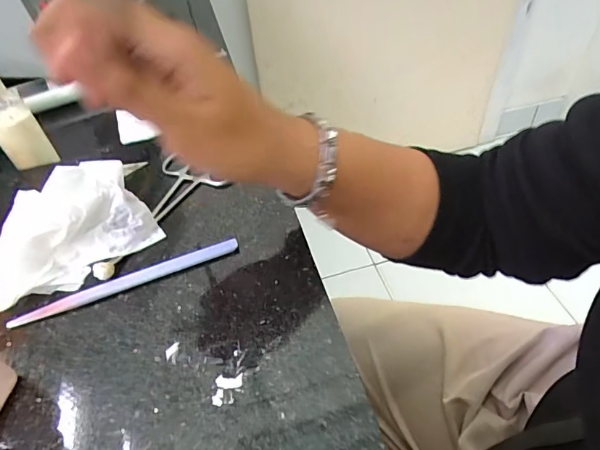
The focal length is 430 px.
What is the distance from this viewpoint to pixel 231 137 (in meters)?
0.201

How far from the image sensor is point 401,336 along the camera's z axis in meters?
0.495

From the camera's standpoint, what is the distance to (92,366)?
9.40 inches

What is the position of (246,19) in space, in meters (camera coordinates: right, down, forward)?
(-0.127, -0.491, 1.030)

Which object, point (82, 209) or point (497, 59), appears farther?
point (497, 59)

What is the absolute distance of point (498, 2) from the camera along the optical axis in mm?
1093

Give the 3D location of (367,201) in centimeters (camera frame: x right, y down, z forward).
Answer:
(4.3, -1.5, 27.1)

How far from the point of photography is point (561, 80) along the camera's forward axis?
1462 millimetres

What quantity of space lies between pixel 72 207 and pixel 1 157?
14.6 cm

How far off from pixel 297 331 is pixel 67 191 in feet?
0.554

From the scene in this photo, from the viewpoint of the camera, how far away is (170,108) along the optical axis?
0.623ft

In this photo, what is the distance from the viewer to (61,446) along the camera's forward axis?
0.211 meters

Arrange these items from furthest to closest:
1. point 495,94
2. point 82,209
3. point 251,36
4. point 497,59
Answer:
point 495,94, point 497,59, point 251,36, point 82,209

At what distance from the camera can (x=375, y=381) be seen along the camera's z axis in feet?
1.658

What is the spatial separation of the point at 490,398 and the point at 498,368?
3.0 cm

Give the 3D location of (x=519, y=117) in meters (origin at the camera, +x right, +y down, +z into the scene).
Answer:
(0.802, -0.392, 1.531)

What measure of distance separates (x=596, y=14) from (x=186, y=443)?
1655 mm

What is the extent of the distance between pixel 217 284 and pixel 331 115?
1.148 metres

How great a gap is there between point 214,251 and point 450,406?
11.65 inches

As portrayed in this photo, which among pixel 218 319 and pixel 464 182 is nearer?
pixel 218 319

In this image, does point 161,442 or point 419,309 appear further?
point 419,309

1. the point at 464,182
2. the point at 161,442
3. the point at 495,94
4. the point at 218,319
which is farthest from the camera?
the point at 495,94

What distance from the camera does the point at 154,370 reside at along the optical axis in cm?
23.4
